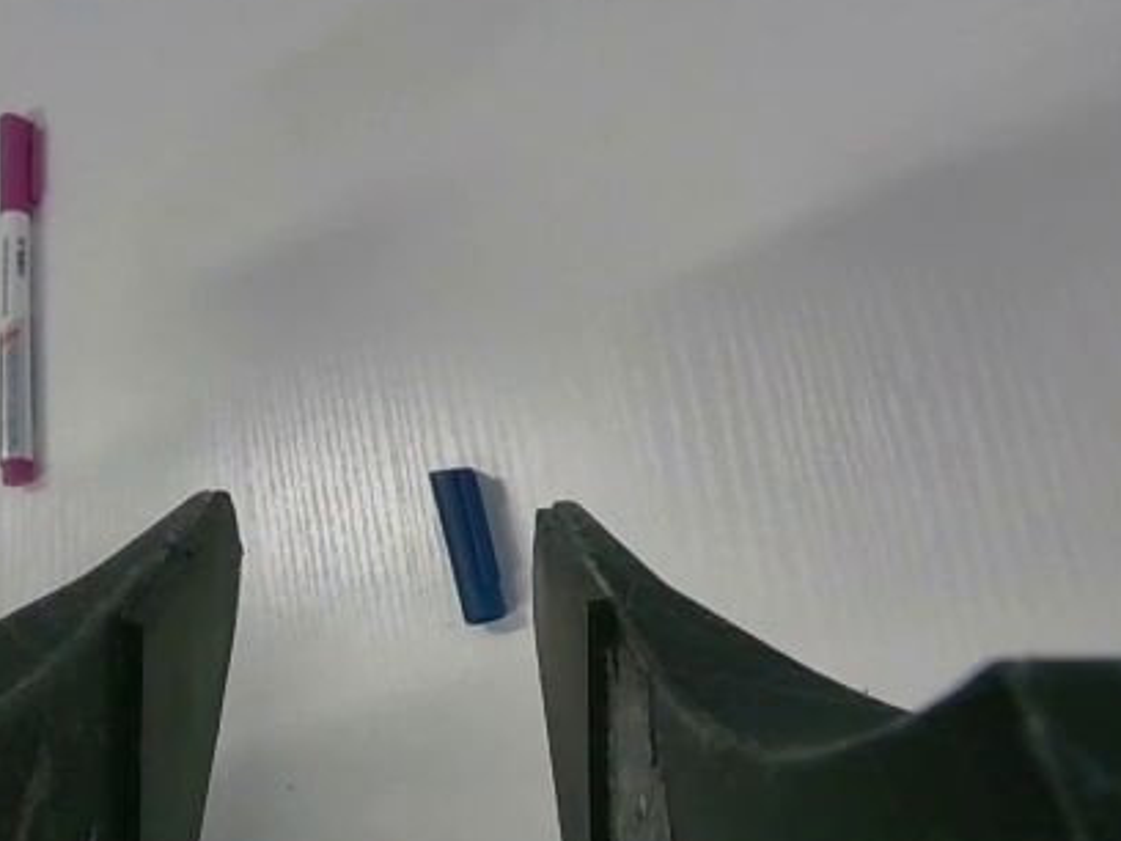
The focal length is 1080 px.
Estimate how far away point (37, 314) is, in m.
0.377
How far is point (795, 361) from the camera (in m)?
0.256
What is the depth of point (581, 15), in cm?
30.6
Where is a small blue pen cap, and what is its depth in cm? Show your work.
Pixel: (457, 482)
Opposite edges: (452, 470), (487, 622)
Size in the image = sqrt((487 - 452)^2 + (622 - 470)^2) = 156 px
Physical size ≈ 4.0 cm
Depth = focal length * physical size / size in the image = 1080 * 4.0 / 156 = 27.7 cm
